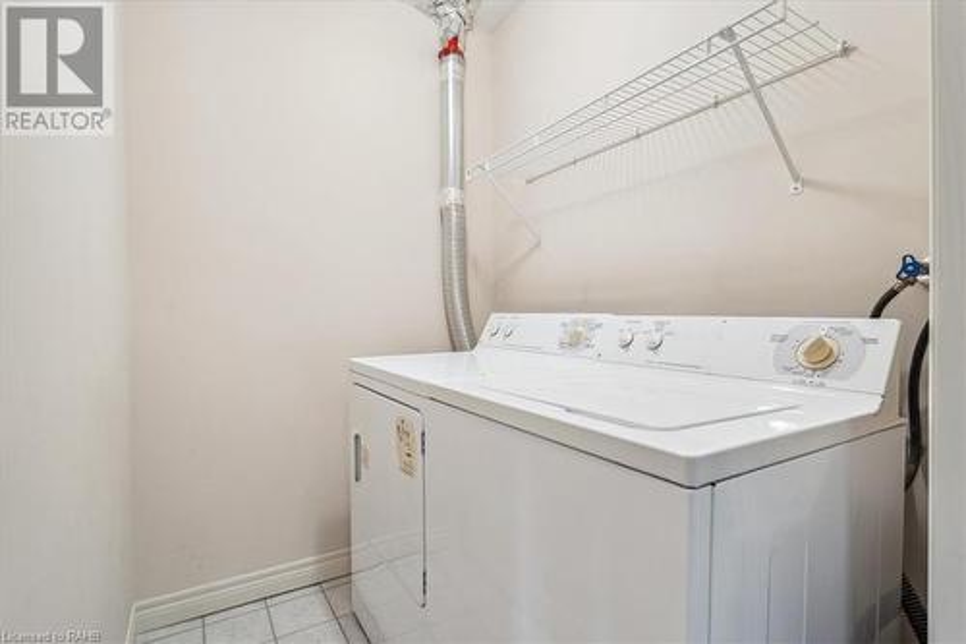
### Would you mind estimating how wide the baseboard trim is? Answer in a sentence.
A gripper closing on the baseboard trim needs an opening of about 0.10 m.

